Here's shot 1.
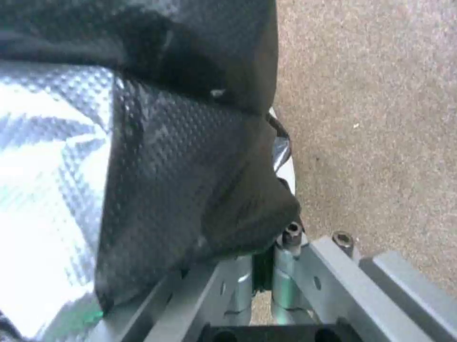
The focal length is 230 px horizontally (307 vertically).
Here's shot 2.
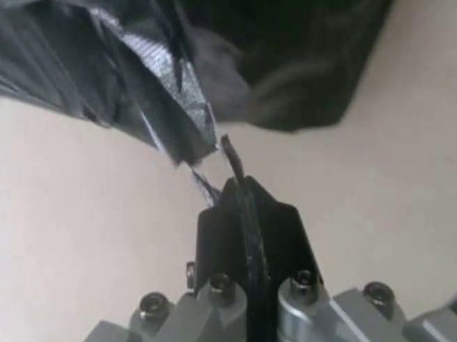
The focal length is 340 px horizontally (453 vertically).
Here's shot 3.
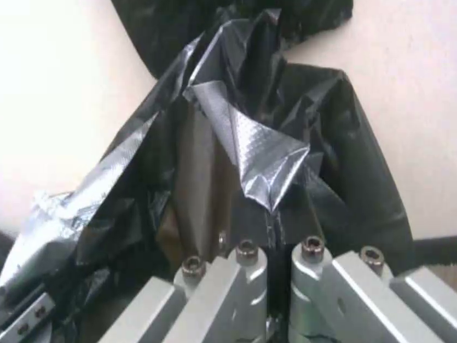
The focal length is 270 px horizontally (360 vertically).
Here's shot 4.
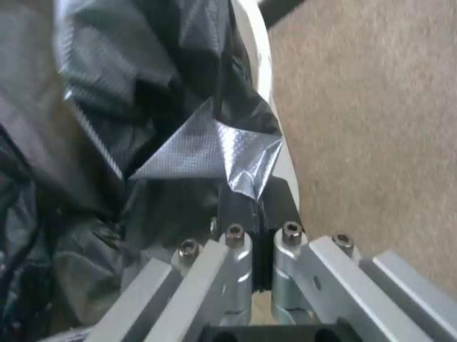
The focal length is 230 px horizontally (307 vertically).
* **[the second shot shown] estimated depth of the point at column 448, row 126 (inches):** 15.4
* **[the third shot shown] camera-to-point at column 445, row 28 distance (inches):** 12.9
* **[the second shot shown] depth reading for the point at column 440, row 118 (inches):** 15.2
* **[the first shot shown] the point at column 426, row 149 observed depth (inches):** 10.5
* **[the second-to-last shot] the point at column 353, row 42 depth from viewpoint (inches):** 13.9
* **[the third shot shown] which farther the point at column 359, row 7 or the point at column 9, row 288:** point at column 359, row 7
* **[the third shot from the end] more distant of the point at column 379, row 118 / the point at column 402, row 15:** point at column 379, row 118
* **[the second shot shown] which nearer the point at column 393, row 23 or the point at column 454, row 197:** point at column 393, row 23
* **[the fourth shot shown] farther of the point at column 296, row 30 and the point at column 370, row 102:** point at column 296, row 30
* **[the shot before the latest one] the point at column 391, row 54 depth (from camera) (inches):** 14.0
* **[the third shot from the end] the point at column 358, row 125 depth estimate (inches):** 15.6
